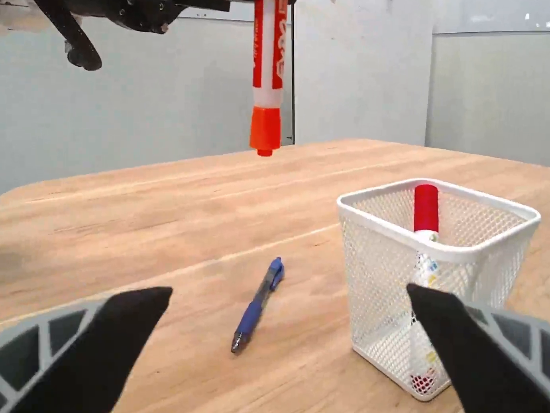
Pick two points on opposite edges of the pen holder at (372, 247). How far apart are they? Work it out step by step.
Physical size ≈ 13.5 cm
Edges: (373, 364), (450, 184)
Size in the image = √((450 - 373)² + (364 - 184)²) = 196 px
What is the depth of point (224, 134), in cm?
224.2
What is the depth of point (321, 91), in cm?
224.6
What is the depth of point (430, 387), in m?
0.22
